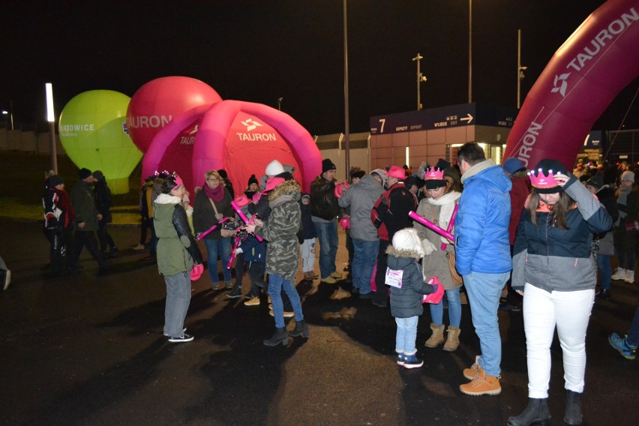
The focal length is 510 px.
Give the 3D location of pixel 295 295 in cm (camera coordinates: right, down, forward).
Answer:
(-26, 90, 551)

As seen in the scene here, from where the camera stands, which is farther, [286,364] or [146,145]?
[146,145]

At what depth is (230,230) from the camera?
6633 mm

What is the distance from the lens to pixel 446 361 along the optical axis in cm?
487

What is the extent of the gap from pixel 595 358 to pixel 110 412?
437cm

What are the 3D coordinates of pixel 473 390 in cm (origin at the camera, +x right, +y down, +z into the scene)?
(126, 145, 413)

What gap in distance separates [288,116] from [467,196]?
11.9 metres

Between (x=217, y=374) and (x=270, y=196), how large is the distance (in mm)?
1823

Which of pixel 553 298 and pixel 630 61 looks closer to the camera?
pixel 553 298

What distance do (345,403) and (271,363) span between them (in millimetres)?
1108

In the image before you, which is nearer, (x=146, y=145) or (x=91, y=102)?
(x=146, y=145)

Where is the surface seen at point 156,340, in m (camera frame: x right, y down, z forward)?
(-1.80, 1.41, 5.59)

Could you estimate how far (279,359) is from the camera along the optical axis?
5008 mm

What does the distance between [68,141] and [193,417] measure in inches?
895

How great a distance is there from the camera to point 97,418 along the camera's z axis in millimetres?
3883

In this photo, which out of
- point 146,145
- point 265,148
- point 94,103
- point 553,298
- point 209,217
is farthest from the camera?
point 94,103

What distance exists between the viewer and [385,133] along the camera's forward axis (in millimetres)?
27234

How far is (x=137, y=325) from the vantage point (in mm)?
6102

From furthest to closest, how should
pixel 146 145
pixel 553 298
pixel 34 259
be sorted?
pixel 146 145 > pixel 34 259 > pixel 553 298

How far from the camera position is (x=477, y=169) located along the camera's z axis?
157 inches

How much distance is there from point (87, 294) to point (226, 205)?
2.47 metres

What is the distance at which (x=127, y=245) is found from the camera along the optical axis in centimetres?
1186

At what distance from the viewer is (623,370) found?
4.57 m
